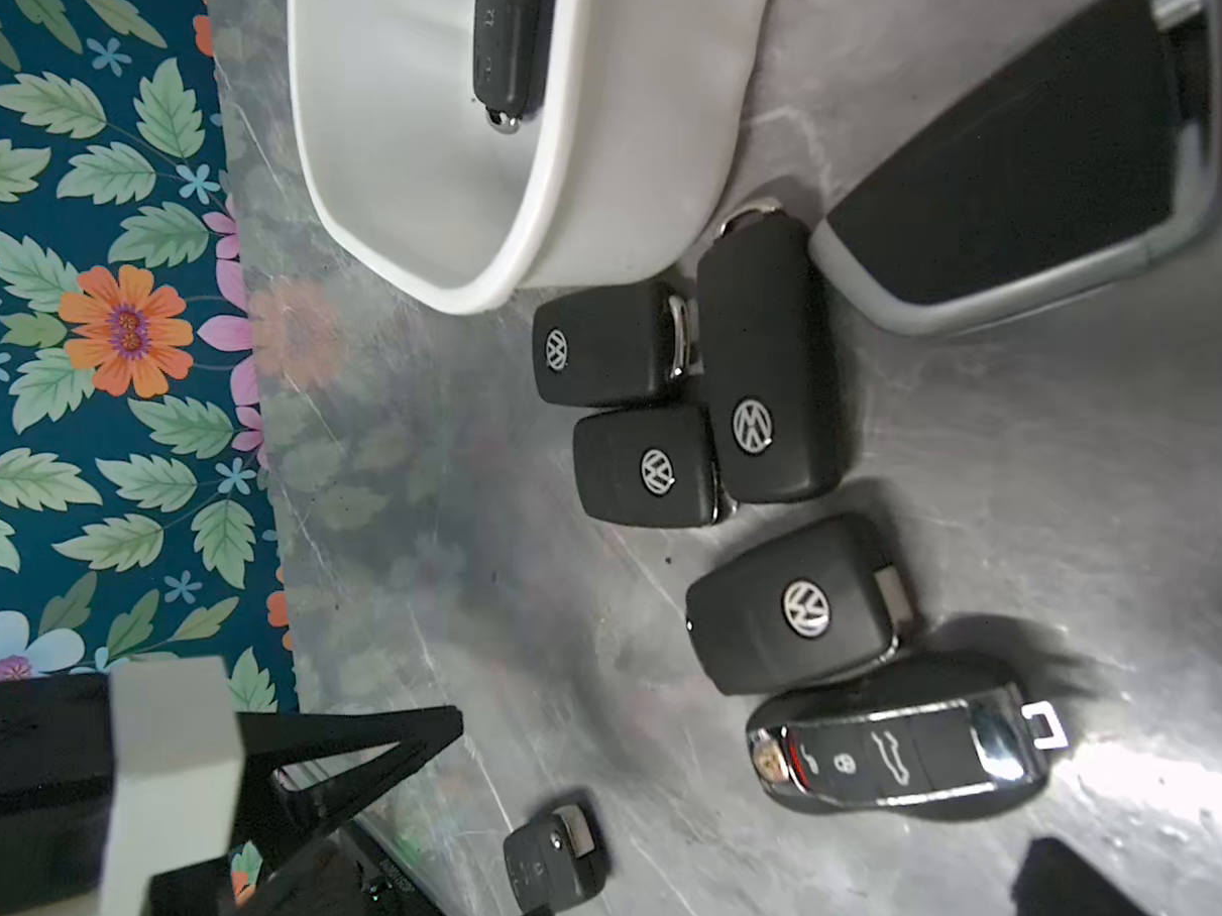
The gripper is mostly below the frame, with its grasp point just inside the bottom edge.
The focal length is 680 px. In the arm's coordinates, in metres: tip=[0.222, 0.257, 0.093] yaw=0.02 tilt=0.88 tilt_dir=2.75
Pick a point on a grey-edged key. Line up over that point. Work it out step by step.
Grey-edged key: at (646, 469)
Spot straight below the gripper: (907, 721)
Offset right in the picture ≈ -0.080 m
Offset up in the picture ≈ 0.042 m
Picture right, in the arm's axes = (cos(yaw), sin(yaw)) = (cos(0.02), sin(0.02)) = (1.000, 0.020)
Picture up, in the arm's axes = (-sin(yaw), cos(yaw)) = (-0.020, 1.000)
Move = offset right * picture right + offset up * picture up = -0.080 * (1.000, 0.020) + 0.042 * (-0.020, 1.000) = (-0.081, 0.040) m
Goal = tip + move = (0.222, 0.257) + (-0.081, 0.040) = (0.141, 0.297) m
Length of the move = sqrt((-0.081)^2 + 0.040^2) = 0.090 m
Lined up before the move (within 0.02 m)? 0.090 >= 0.02, so no
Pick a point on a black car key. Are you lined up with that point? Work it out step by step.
Black car key: at (800, 612)
Spot straight below the gripper: (907, 721)
Offset right in the picture ≈ -0.028 m
Offset up in the picture ≈ 0.015 m
Picture right, in the arm's axes = (cos(yaw), sin(yaw)) = (cos(0.02), sin(0.02)) = (1.000, 0.020)
Picture up, in the arm's axes = (-sin(yaw), cos(yaw)) = (-0.020, 1.000)
Move = offset right * picture right + offset up * picture up = -0.028 * (1.000, 0.020) + 0.015 * (-0.020, 1.000) = (-0.028, 0.014) m
Goal = tip + move = (0.222, 0.257) + (-0.028, 0.014) = (0.194, 0.271) m
Length of the move = sqrt((-0.028)^2 + 0.014^2) = 0.031 m
Lined up (within 0.02 m)? 0.031 >= 0.02, so no
